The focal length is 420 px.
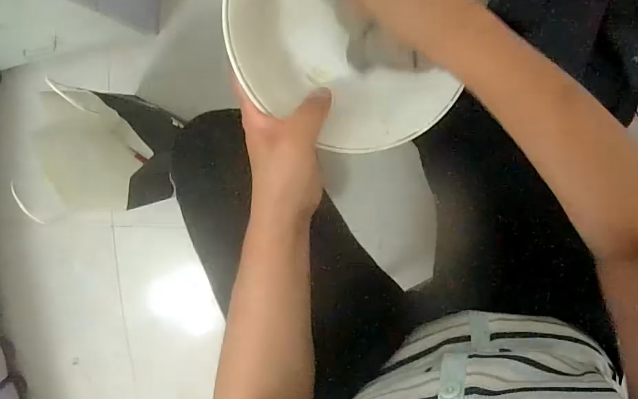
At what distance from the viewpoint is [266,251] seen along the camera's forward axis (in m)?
0.320

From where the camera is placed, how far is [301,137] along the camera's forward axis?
28.7 cm

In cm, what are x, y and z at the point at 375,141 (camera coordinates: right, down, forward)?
(4.3, -4.5, 32.3)

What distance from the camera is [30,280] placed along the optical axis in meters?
0.883

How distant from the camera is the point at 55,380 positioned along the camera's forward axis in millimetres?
935

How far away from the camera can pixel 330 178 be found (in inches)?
32.37

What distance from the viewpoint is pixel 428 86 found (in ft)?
1.069

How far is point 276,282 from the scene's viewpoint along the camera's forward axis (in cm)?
32.4

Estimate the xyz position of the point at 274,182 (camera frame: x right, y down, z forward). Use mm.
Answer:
(-30, -12, 292)

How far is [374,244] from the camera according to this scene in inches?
33.23

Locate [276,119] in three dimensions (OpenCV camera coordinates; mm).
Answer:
(-29, -54, 283)

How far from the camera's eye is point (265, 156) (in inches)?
11.30
